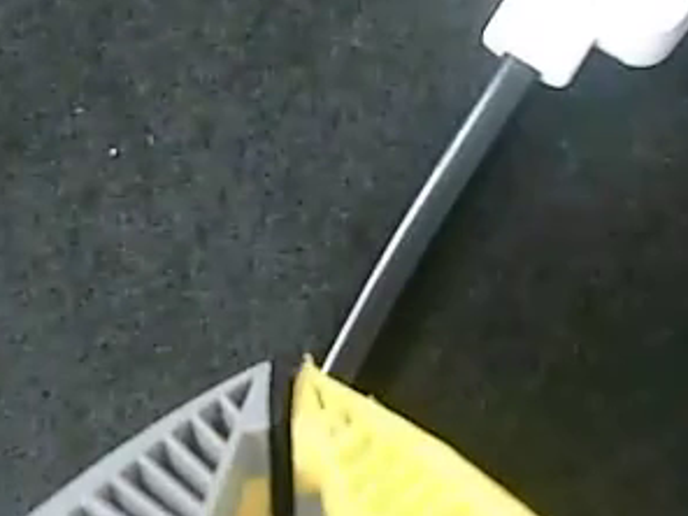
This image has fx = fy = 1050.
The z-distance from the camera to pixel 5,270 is 155 millimeters.
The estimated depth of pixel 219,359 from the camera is 145 millimeters.
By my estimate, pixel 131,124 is 152 millimeters from the camera.
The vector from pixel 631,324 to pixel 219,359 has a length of 55 millimeters.
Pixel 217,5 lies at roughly 150 millimeters from the camera.
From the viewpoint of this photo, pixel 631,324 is 132 millimeters away.
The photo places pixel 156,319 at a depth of 148 millimeters.
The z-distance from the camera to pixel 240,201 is 146 millimeters.
